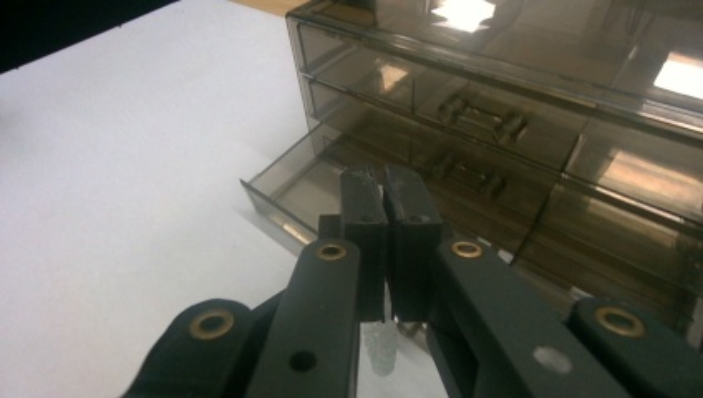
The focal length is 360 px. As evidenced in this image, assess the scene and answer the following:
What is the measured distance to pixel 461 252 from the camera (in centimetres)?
7.4

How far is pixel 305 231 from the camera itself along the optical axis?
0.644 ft

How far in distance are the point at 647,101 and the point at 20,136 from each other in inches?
17.33

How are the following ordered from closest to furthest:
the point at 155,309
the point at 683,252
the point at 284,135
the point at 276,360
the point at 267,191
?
the point at 276,360, the point at 683,252, the point at 155,309, the point at 267,191, the point at 284,135

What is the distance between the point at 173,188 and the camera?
26.0cm

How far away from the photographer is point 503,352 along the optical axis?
5.1 cm

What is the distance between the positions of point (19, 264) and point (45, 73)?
10.86 inches

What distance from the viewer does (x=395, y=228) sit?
3.29 inches

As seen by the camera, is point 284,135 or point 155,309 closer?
point 155,309

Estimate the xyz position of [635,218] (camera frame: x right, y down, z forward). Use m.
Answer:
(0.110, 0.007, 0.138)

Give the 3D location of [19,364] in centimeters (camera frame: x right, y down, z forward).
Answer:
(-16.9, 8.4, 18.4)

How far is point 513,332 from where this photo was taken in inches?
2.11

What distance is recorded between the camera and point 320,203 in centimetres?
23.8

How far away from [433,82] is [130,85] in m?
0.34

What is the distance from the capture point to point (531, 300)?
0.06 metres

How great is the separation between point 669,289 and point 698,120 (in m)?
0.09

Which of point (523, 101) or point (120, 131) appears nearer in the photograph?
point (523, 101)

